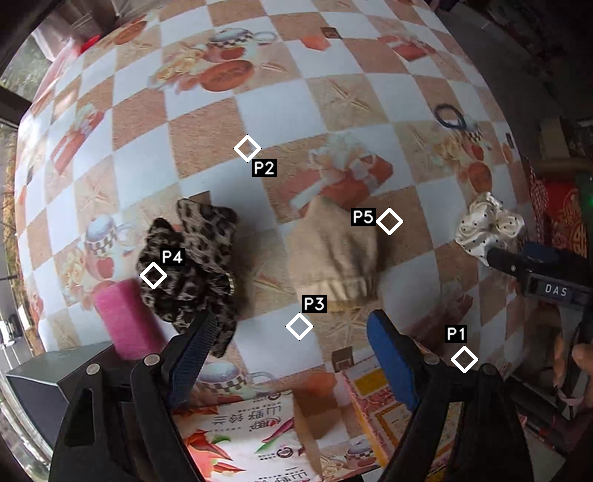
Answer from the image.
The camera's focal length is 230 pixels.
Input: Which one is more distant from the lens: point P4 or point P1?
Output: point P1
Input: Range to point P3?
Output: 18.6 centimetres
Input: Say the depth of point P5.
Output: 18.8 centimetres
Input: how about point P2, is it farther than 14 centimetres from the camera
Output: yep
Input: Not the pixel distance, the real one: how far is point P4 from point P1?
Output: 35.1 centimetres
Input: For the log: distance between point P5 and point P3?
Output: 12.1 centimetres
